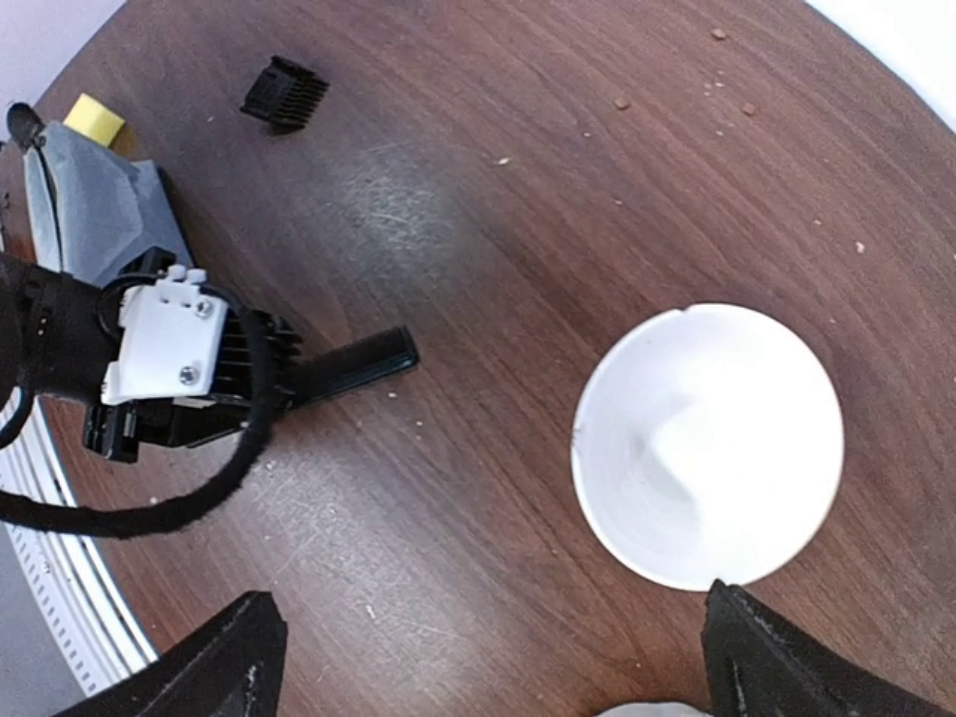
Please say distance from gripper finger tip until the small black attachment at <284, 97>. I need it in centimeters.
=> approximately 36.2 cm
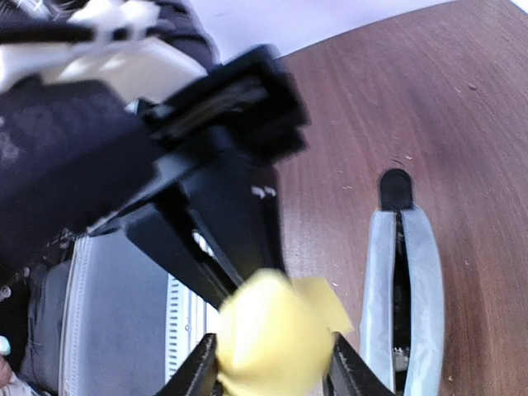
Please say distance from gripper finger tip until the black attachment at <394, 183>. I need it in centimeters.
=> approximately 17.9 cm
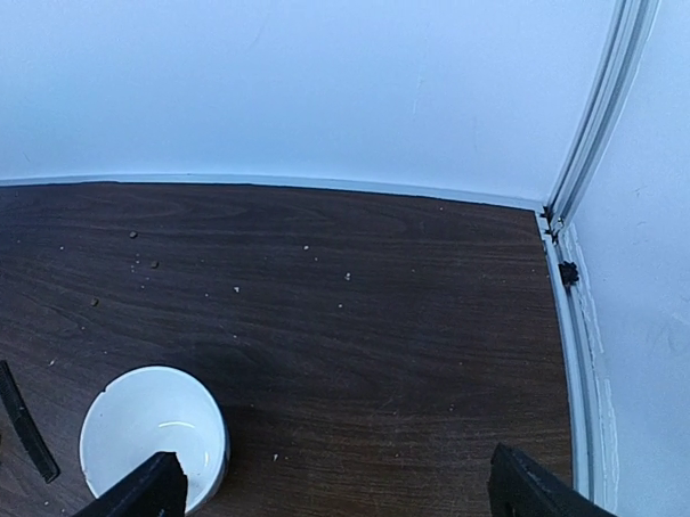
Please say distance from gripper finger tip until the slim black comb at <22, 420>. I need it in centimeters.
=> approximately 39.0 cm
